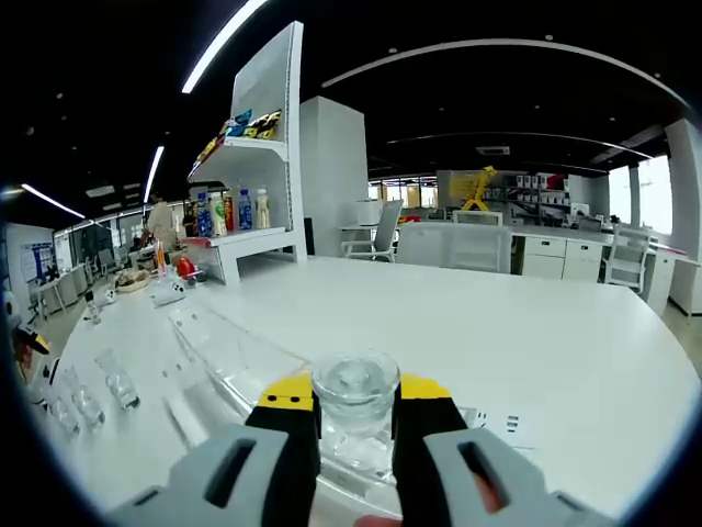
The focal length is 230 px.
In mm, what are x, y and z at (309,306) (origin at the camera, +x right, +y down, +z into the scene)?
(-120, 103, 537)

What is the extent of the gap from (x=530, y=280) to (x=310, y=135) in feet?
9.333

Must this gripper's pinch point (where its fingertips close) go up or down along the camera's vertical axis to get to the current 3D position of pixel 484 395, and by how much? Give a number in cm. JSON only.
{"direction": "down", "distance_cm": 10.9}

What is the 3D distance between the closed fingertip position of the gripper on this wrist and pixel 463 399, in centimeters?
18.7

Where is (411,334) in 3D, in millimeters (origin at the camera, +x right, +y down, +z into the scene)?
(92, 125, 391)

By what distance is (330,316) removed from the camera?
483 mm

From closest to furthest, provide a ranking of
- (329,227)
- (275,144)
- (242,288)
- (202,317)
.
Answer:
(202,317) → (242,288) → (275,144) → (329,227)

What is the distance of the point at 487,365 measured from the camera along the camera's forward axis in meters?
0.278

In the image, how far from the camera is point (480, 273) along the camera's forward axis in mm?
675

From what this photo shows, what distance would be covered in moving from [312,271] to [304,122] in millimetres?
2631

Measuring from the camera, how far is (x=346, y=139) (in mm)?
2903

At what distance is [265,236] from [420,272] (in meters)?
0.592

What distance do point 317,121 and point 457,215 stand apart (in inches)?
80.37

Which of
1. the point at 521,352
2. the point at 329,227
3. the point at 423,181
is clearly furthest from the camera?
the point at 423,181

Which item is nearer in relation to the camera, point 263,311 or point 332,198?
point 263,311

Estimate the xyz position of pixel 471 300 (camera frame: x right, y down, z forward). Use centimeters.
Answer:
(26.3, 8.6, 50.0)

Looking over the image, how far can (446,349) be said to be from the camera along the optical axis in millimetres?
334

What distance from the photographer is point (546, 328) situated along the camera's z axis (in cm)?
32.5

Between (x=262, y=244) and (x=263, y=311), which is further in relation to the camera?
(x=262, y=244)

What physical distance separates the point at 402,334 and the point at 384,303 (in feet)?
0.465

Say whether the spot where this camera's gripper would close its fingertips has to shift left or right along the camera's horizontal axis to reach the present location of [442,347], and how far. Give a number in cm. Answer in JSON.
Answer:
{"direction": "right", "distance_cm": 12.2}

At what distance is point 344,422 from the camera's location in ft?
0.292

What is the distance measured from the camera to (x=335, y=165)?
2.788 metres

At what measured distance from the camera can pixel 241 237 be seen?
764 mm

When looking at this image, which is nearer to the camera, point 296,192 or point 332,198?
point 296,192

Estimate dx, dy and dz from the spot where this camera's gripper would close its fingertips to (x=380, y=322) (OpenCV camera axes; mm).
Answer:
(28, 60, 318)

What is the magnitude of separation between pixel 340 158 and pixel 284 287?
263.3cm
